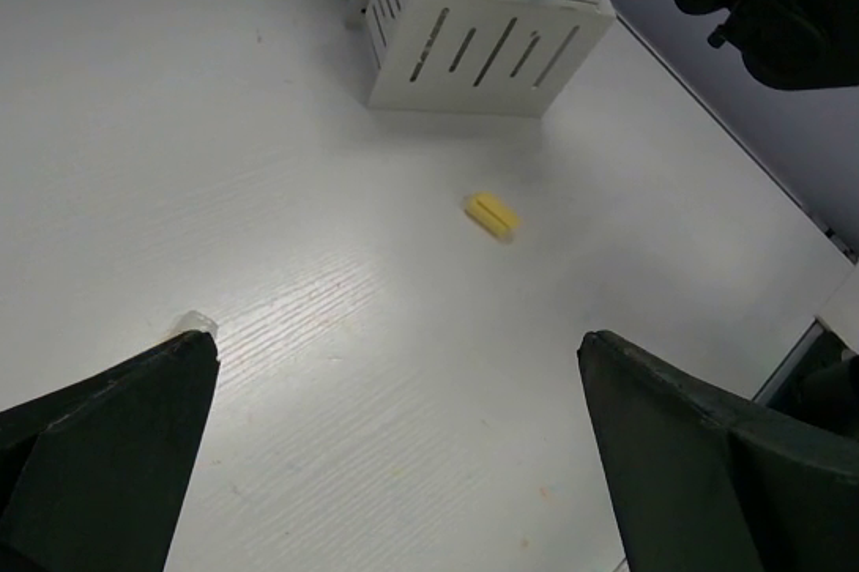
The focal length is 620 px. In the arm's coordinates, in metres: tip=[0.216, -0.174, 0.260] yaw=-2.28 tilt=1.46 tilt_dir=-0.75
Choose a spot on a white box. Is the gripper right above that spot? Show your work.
White box: at (456, 38)
Where the gripper would land: (265, 528)
Gap right in the image ≈ 0.094 m
Gap up in the image ≈ 0.363 m
Image right, in the arm's axes = (cos(yaw), sin(yaw)) = (cos(-2.28), sin(-2.28)) = (-0.651, -0.759)
Image up, in the arm's axes = (-sin(yaw), cos(yaw)) = (0.759, -0.651)
Move = gap right × image right + gap up × image up = 0.094 × (-0.651, -0.759) + 0.363 × (0.759, -0.651) = (0.214, -0.308) m
New position = tip + move = (0.216, -0.174) + (0.214, -0.308) = (0.430, -0.482) m
Length of the move = √(0.214² + (-0.308)²) = 0.375 m
Lined up (within 0.02 m)? 0.375 ≥ 0.02, so no
